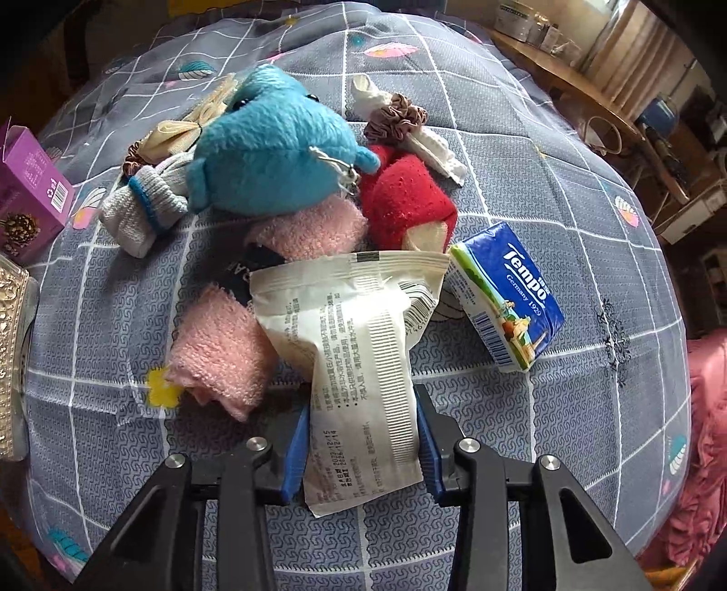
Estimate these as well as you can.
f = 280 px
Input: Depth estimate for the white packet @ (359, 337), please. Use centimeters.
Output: 9.8 cm
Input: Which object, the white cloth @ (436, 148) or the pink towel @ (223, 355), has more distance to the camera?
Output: the white cloth
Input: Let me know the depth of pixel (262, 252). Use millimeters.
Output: 116 mm
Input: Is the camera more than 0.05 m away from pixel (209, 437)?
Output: yes
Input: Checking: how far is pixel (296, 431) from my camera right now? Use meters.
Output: 0.084 m
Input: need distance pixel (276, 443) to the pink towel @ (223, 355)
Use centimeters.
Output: 4.4 cm
